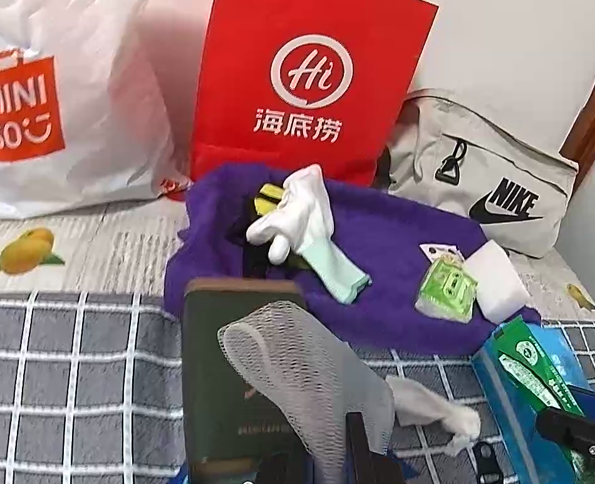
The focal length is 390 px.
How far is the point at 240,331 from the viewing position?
0.112m

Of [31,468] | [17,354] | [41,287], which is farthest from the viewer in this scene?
[41,287]

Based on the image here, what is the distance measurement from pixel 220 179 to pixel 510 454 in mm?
380

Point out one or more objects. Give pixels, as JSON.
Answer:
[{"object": "white mesh sleeve", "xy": [308, 373]}]

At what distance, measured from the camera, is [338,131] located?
43.4 centimetres

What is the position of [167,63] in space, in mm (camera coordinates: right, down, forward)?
(-167, -238, 443)

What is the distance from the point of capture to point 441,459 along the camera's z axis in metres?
0.237

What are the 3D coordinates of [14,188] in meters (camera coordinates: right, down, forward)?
(-0.279, -0.070, 0.305)

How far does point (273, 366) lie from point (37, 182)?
33.1 cm

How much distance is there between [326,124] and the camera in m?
0.425

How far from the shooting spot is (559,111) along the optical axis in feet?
2.026

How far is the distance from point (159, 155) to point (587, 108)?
0.793 metres

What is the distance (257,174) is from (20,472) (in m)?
0.363

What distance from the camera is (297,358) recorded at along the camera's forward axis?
0.106m

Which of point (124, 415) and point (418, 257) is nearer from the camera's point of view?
point (124, 415)

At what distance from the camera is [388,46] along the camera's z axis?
1.228ft

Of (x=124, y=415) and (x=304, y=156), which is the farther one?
(x=304, y=156)

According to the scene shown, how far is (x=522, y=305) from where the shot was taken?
0.353m
